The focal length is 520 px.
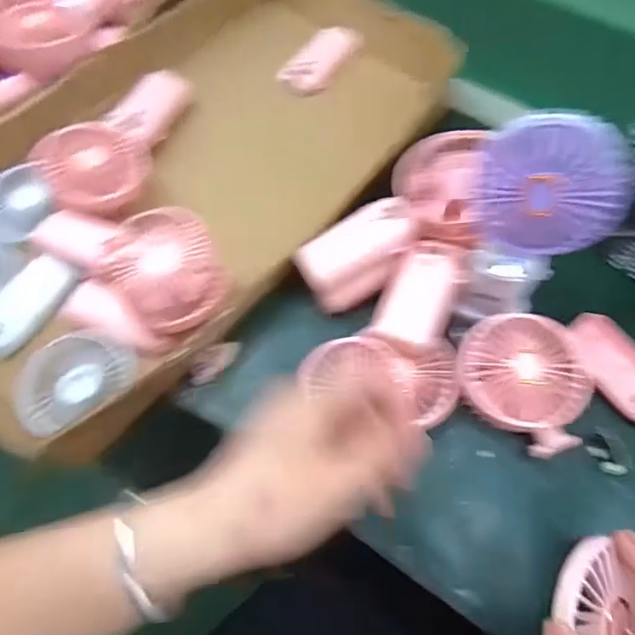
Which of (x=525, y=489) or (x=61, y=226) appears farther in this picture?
(x=61, y=226)

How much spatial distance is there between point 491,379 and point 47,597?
0.315m

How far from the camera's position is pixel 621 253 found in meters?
0.448

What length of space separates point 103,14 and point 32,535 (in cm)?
53.0

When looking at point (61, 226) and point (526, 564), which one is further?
point (61, 226)

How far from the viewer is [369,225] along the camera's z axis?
425 mm

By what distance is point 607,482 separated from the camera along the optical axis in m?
0.386

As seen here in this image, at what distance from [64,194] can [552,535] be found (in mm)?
487

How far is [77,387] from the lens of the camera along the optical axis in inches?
16.82

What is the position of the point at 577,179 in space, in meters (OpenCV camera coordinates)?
(0.157, -0.083, 0.316)

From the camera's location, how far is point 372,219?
426 millimetres

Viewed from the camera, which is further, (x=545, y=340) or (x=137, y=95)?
(x=137, y=95)

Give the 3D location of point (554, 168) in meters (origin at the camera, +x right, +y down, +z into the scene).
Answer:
(0.145, -0.091, 0.320)

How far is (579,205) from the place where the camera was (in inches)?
12.66

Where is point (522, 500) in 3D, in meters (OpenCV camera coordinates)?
(0.155, 0.139, 0.393)

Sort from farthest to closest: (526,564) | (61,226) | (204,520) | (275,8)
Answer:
1. (275,8)
2. (61,226)
3. (526,564)
4. (204,520)

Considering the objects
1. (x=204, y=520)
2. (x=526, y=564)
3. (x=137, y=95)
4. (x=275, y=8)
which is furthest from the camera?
(x=275, y=8)

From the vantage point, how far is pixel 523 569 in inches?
14.67

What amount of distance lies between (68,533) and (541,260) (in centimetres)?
35.5

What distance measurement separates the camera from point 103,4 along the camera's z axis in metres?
0.567

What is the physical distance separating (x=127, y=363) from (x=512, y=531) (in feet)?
1.088

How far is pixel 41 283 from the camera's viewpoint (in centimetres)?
46.1

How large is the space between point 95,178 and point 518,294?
1.264ft
